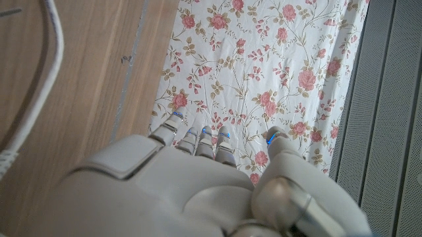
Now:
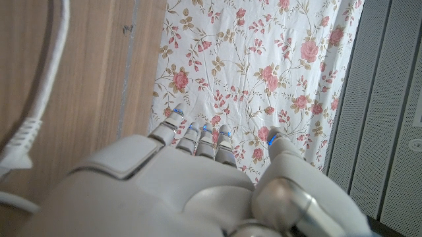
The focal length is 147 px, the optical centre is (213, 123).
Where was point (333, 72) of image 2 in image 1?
[331, 101]
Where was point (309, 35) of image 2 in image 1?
[306, 65]
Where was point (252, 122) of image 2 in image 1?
[249, 146]
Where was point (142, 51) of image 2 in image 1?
[141, 75]
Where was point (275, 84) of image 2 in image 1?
[273, 110]
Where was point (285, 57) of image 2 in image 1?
[283, 84]
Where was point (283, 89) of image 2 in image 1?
[281, 115]
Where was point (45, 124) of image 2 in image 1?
[24, 153]
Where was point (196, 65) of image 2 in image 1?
[195, 88]
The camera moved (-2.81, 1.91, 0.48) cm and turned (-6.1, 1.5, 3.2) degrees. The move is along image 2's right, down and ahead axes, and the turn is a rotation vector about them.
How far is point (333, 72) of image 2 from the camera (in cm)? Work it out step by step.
Same point in image 1: (331, 101)
Lens distortion: small
Corrected for the turn = (331, 101) rotated by (6.1, -1.5, -3.2) degrees = (326, 79)
Shift in x = 326 - 333 = -7 px, too small to triangulate
Estimated depth ≈ 67.8 cm
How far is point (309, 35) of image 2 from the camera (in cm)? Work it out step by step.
Same point in image 1: (306, 65)
Lens distortion: small, but non-square pixels can throw off triangulation
Estimated depth ≈ 62.8 cm
